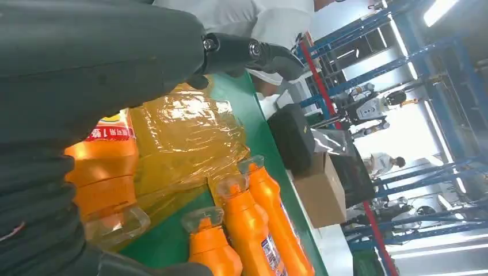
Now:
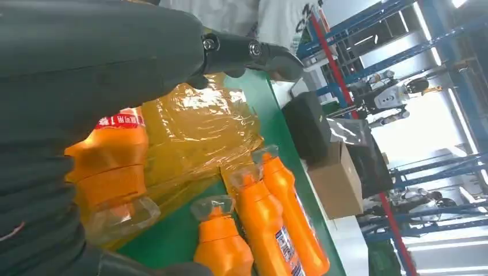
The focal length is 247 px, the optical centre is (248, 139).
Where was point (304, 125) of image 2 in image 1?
[289, 136]
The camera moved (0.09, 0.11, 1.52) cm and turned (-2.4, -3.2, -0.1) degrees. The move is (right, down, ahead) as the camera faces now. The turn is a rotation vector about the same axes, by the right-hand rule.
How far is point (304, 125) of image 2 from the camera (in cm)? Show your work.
In image 1: (289, 136)
Lens distortion: small
With the camera's turn undone = (289, 136) rotated by (2.4, 3.2, 0.1) degrees = (303, 126)
Disparity in x = 303 − 304 = -1 px, too small to triangulate
Depth by eye ≈ 86.2 cm
